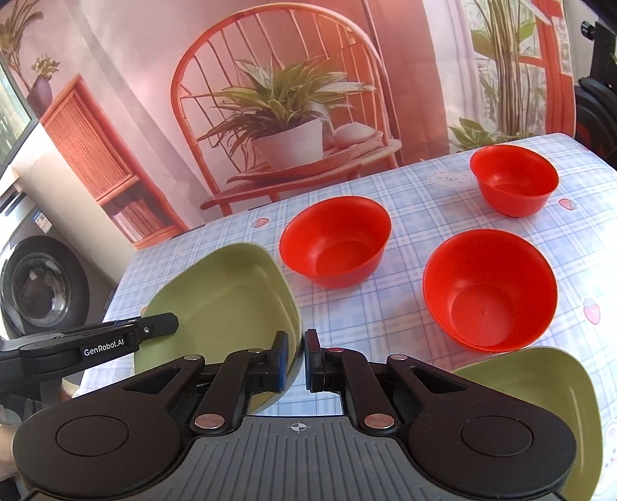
How much extra distance from the camera does pixel <120, 72> have compared with pixel <397, 255> in inches? 3.3
Please compute the straight-line distance between pixel <522, 283> and pixel <149, 319>. Use inches. 11.9
Find the depth of pixel <405, 69>. Use inches. 16.0
What's the distance to pixel <95, 309> from the camera position in inches? 44.8
Distance of pixel <180, 284> from camera < 20 in? Answer yes or no. Yes.
